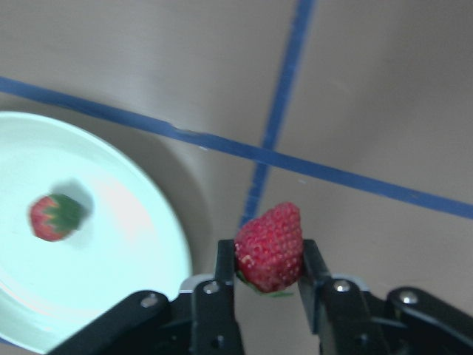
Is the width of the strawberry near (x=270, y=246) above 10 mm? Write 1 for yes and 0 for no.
1
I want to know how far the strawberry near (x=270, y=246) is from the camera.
Roughly 5 in.
